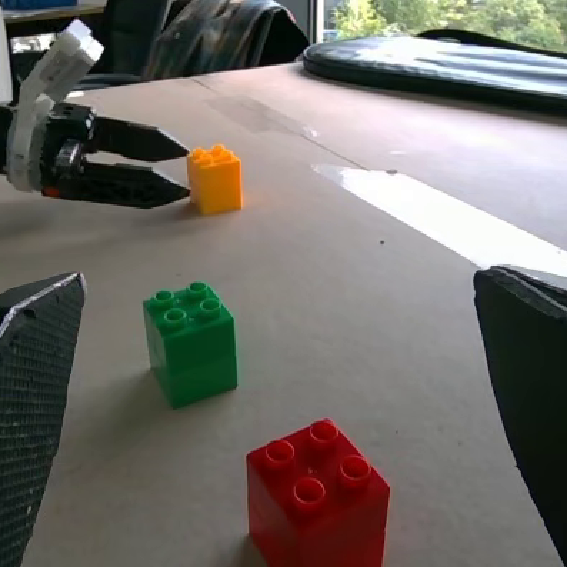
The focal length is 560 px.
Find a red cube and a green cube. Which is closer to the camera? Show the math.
Red cube: pixel (319, 497), depth ≈ 14.7 cm
Green cube: pixel (189, 322), depth ≈ 23.1 cm
Comparison: 14.7 < 23.1
Answer: red cube
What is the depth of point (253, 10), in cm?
106.5
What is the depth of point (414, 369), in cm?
24.4
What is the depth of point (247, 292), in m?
0.308
